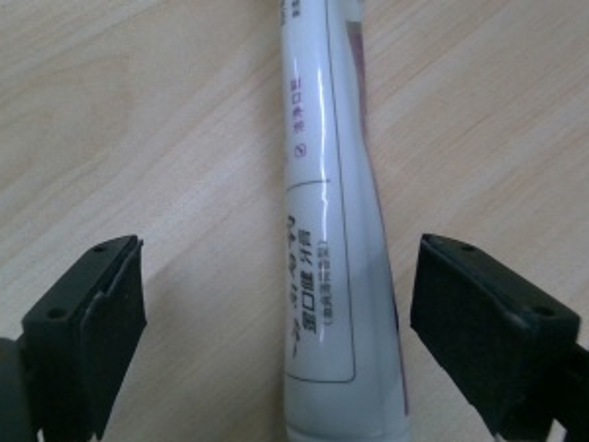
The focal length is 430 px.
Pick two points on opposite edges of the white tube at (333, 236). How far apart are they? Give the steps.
Physical size: about 2.3 cm
Edges: (288, 238), (384, 234)
Size in pixels = sqrt((384 - 288)^2 + (238 - 234)^2) = 96 px
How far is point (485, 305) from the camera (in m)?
0.072
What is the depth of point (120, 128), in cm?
13.4
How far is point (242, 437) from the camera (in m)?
0.120
